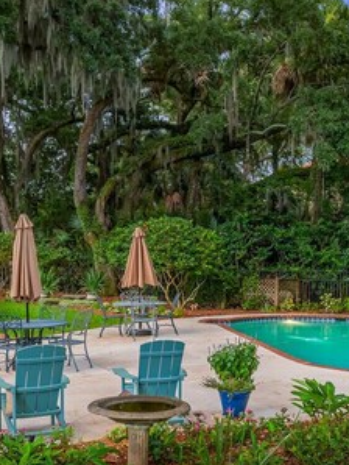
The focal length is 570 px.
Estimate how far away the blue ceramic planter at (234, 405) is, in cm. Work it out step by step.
Edges: (218, 393), (250, 393)
Real size ≈ 31.0 cm
Size in the image = 250 - 218 = 32 px
Distance = focal length · real size / size in the image = 570 · 31.0 / 32 = 552.2 cm
